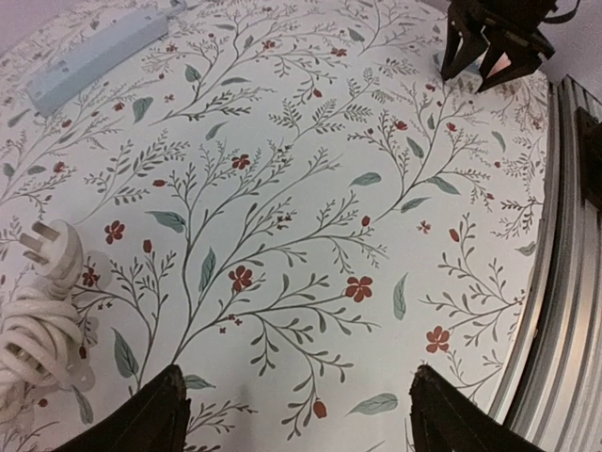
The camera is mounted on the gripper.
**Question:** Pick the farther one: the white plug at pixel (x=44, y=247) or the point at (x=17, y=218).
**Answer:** the point at (x=17, y=218)

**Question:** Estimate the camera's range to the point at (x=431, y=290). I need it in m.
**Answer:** 0.199 m

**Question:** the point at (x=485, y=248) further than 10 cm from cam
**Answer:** yes

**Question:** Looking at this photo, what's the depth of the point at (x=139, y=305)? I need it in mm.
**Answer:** 178 mm

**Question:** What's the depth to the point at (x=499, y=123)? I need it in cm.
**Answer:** 28.9 cm

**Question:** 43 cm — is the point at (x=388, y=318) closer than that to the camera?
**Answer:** yes

